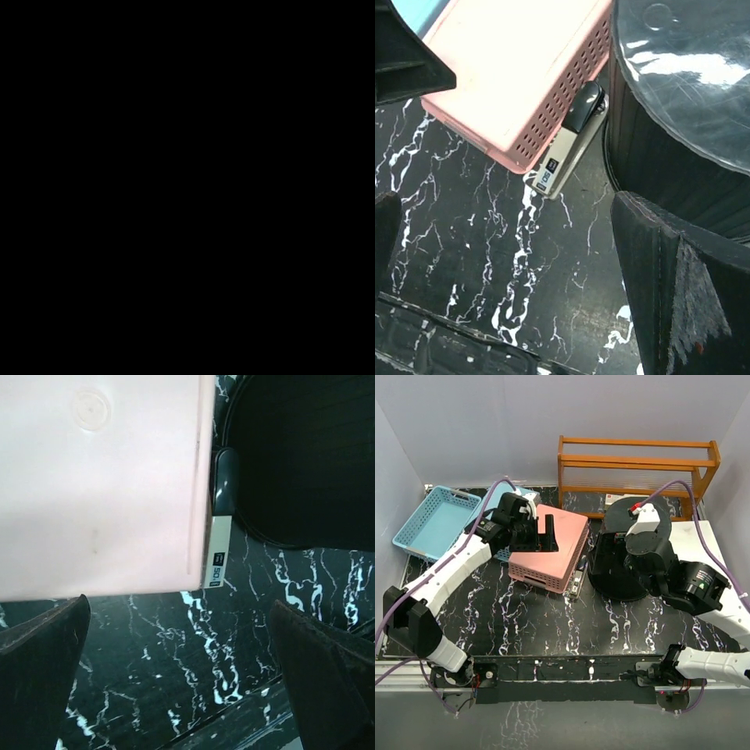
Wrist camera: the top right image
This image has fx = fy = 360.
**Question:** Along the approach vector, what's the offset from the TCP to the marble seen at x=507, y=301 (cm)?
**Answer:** 6.6

